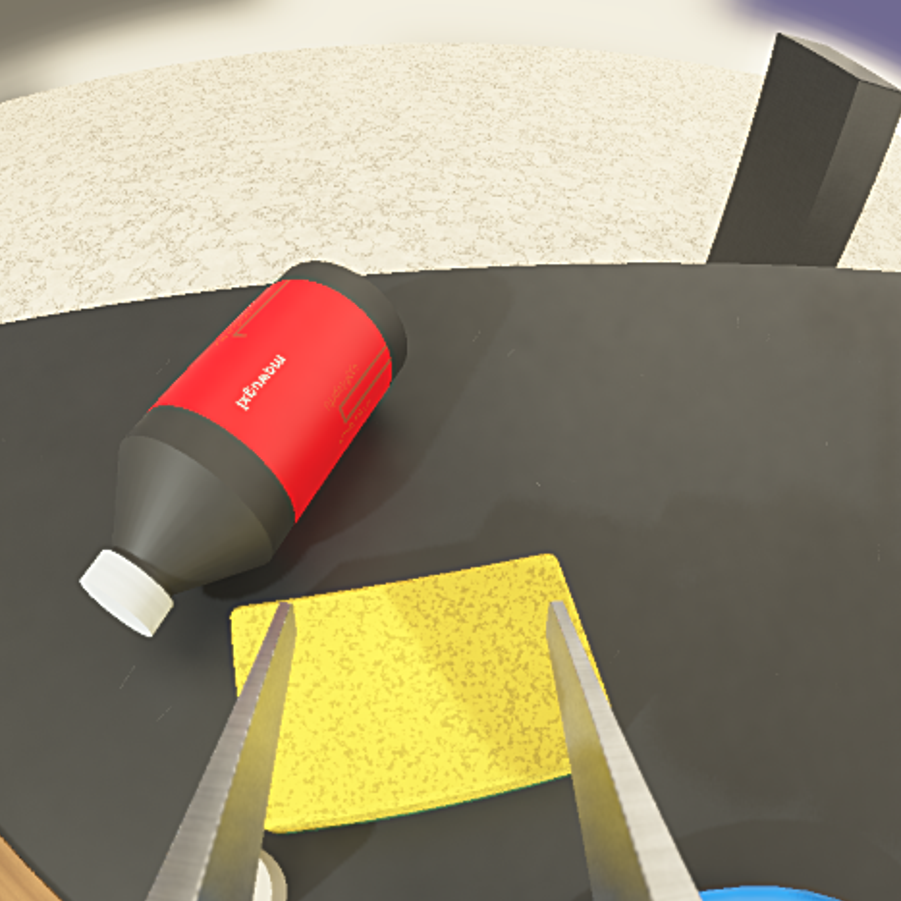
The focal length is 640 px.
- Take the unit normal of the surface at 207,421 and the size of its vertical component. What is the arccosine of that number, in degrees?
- 11 deg
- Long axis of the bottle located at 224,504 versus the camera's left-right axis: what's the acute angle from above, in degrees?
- 67 deg
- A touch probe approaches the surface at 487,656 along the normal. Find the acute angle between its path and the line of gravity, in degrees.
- 0 deg
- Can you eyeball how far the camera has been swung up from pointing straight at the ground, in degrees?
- 39 deg
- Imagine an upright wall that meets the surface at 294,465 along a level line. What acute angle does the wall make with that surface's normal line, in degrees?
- 67 deg
